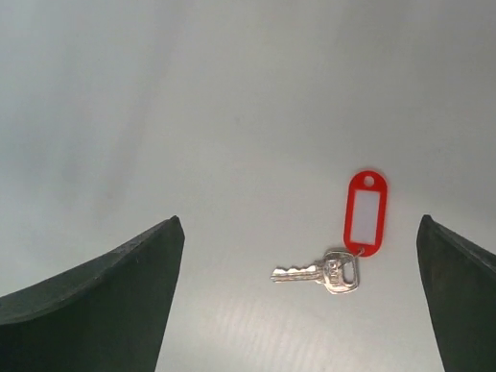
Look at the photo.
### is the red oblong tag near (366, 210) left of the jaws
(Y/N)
N.

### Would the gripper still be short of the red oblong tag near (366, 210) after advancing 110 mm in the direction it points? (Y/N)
N.

